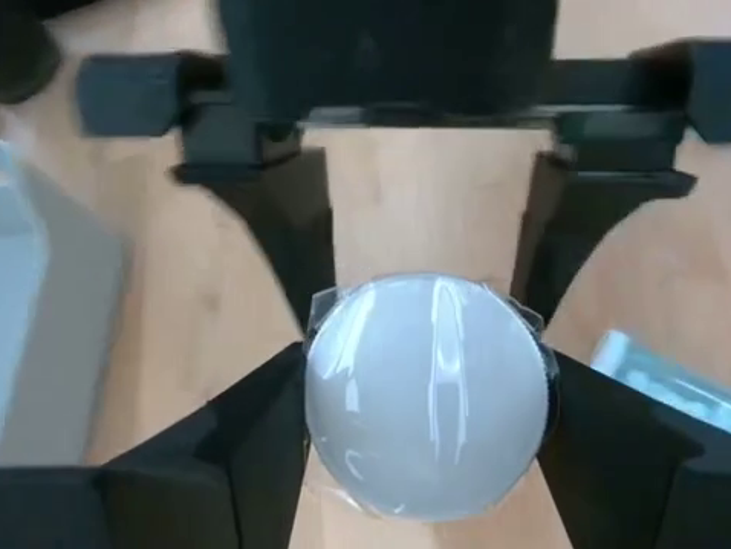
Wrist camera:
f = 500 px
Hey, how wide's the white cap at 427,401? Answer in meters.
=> 0.045 meters
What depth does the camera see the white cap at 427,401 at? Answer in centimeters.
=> 8.8 centimeters
